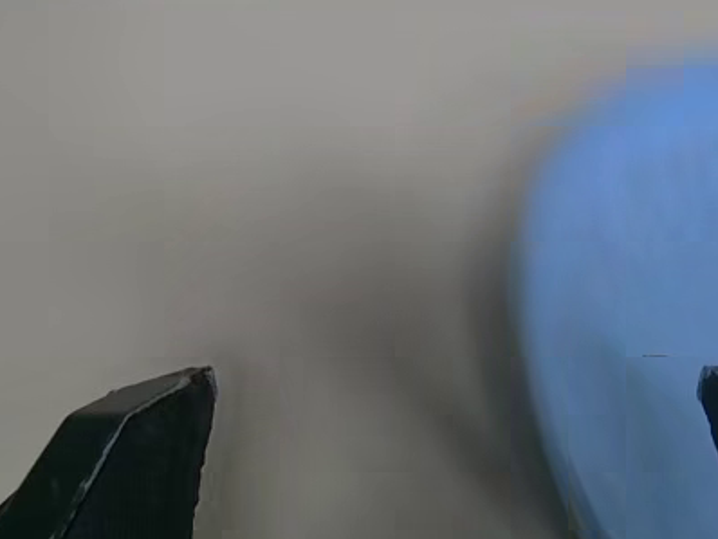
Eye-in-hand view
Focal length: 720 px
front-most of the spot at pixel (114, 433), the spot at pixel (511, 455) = The spot at pixel (114, 433)
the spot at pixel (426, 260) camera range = 15.0 centimetres
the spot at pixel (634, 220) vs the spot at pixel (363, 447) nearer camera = The spot at pixel (363, 447)
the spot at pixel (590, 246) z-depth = 15.1 centimetres
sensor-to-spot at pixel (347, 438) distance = 12.0 centimetres
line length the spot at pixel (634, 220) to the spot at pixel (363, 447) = 8.4 centimetres
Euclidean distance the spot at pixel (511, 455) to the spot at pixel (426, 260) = 4.7 centimetres
